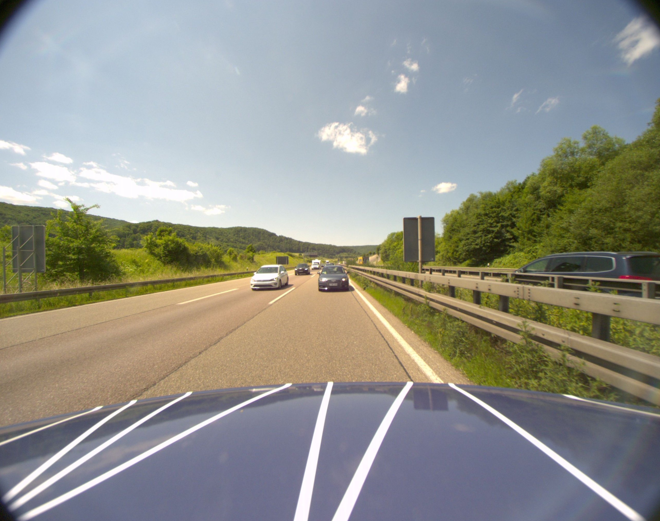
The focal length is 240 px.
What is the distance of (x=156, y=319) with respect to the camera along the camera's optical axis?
7817 mm

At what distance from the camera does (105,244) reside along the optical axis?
56.4 feet

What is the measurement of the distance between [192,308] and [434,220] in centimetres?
1095

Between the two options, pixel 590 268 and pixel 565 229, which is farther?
pixel 565 229

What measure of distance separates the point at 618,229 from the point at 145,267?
40455 mm

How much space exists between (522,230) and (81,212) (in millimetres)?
46479

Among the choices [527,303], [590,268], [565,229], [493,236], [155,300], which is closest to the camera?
[527,303]

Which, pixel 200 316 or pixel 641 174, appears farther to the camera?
pixel 641 174

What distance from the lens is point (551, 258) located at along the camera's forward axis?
25121mm

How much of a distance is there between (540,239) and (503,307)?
3519 cm

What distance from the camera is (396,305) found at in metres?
7.92

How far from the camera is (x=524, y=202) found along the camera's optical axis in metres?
31.9

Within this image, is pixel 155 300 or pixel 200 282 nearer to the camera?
pixel 155 300

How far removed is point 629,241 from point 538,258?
33.8 ft

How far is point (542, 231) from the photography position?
94.4 feet

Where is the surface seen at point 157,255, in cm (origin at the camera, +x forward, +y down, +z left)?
(2531, -47, 1847)

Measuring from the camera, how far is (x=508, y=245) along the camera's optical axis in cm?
3437

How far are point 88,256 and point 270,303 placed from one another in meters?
15.6

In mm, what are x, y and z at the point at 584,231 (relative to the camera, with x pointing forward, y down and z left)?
(20690, -2553, -22484)

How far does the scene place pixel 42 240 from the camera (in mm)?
10140

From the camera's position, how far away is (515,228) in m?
31.1

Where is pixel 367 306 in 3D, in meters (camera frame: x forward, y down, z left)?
(8.72, 1.73, -1.41)

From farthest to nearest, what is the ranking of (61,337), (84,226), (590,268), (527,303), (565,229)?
(565,229) → (84,226) → (590,268) → (61,337) → (527,303)
